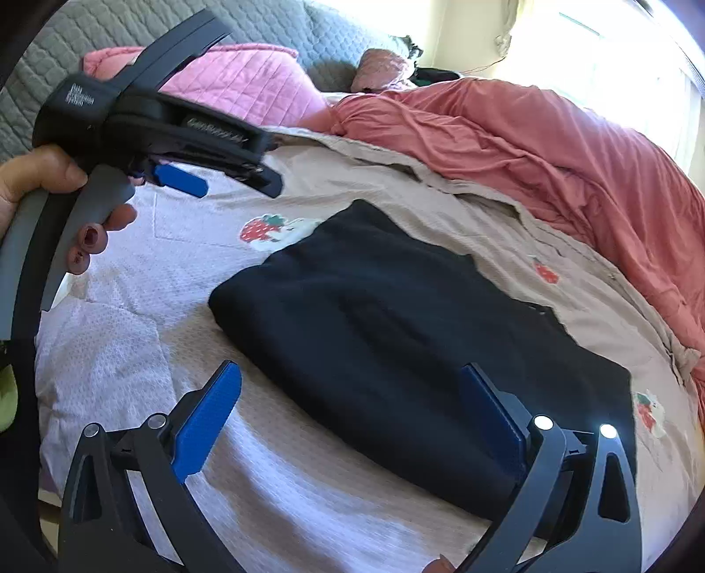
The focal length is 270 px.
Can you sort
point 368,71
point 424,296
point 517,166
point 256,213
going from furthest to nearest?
point 368,71 > point 517,166 > point 256,213 > point 424,296

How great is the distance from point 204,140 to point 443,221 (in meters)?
0.354

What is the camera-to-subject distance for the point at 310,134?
1.553ft

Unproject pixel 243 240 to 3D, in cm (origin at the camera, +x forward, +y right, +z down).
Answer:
(27.9, -11.8, -5.4)

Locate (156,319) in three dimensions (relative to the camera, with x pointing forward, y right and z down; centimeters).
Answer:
(17.5, -15.6, 2.4)

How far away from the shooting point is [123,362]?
14.1 cm

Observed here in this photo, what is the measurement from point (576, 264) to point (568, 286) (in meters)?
0.120

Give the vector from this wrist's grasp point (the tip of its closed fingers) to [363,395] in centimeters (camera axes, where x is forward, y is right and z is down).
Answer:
(2.9, 0.7, 2.9)

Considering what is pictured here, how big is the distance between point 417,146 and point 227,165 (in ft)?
1.616

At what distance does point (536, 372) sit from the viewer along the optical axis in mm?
178

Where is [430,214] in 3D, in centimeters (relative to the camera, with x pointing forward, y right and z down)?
(38.1, 11.9, -11.2)

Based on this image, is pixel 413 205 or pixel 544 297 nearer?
pixel 544 297

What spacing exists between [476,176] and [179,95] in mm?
667

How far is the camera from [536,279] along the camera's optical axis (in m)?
0.313

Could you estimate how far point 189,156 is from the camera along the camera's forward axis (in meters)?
0.106

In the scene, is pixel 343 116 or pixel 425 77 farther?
pixel 425 77

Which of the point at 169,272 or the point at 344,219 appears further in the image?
the point at 344,219

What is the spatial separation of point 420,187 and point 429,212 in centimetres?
11.4

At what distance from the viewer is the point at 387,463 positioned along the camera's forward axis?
128 mm

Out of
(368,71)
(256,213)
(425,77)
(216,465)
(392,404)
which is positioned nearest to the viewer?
(216,465)

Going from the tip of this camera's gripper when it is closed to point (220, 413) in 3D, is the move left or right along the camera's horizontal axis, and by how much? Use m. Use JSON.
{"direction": "left", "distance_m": 0.050}

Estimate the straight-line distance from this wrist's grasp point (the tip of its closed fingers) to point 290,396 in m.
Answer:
0.052

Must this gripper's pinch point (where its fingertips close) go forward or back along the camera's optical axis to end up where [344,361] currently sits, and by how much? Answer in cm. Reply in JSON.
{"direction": "forward", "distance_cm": 4.3}

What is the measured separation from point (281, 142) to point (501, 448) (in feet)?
1.935

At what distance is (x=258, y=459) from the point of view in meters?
0.123

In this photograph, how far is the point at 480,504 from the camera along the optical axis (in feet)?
0.330

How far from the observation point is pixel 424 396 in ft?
0.526
